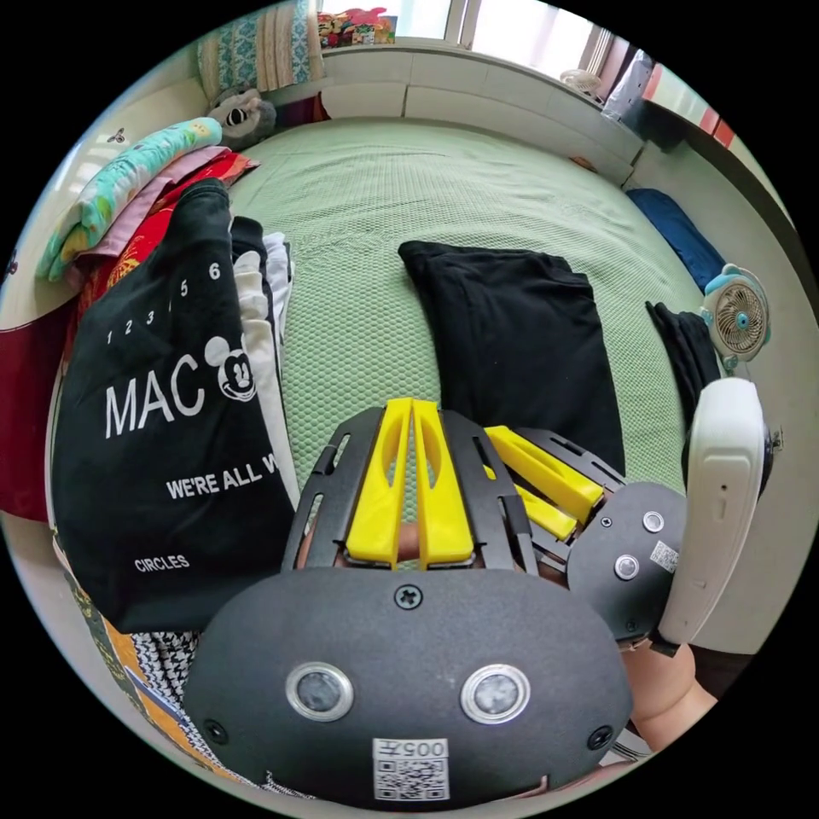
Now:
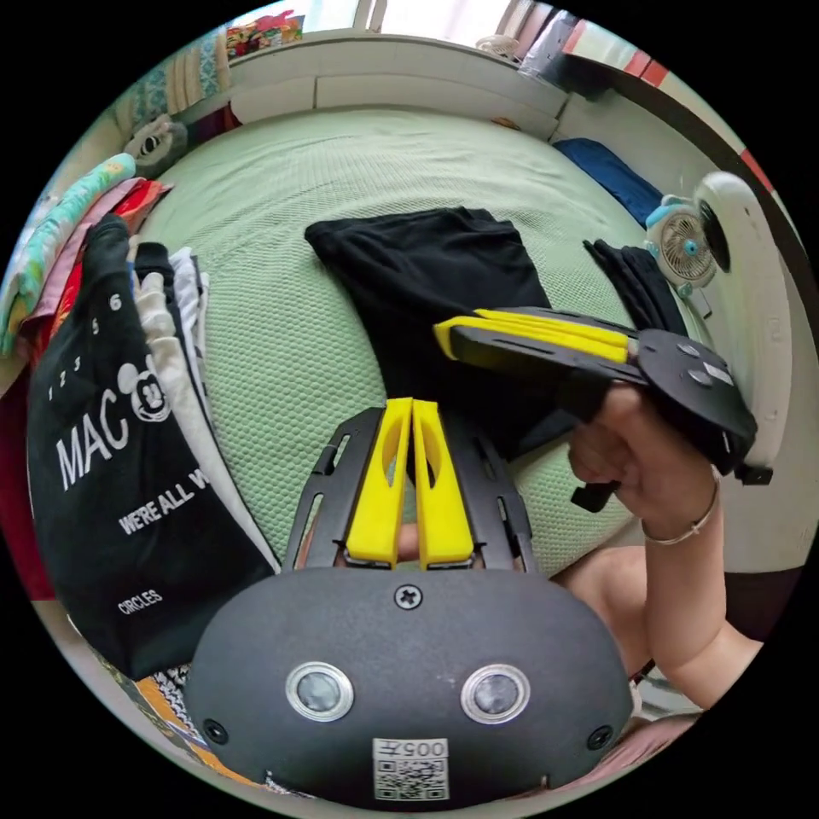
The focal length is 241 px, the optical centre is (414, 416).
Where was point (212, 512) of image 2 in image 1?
[272, 496]
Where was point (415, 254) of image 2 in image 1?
[498, 293]
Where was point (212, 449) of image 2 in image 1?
[284, 436]
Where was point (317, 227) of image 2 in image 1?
[413, 246]
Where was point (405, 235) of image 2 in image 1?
[491, 271]
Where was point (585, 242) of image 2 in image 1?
[647, 303]
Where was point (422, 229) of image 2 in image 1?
[507, 268]
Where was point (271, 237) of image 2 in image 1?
[362, 243]
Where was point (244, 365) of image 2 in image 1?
[323, 362]
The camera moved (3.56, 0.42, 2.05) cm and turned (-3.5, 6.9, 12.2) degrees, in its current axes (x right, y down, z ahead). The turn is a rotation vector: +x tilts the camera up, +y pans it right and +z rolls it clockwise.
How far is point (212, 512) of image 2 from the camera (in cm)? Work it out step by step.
Match in image 1: (272, 496)
Lens distortion: too large to triangulate
Estimated depth: about 12.8 cm
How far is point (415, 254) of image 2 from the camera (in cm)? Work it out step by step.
Match in image 1: (498, 293)
Lens distortion: too large to triangulate
Estimated depth: about 24.9 cm
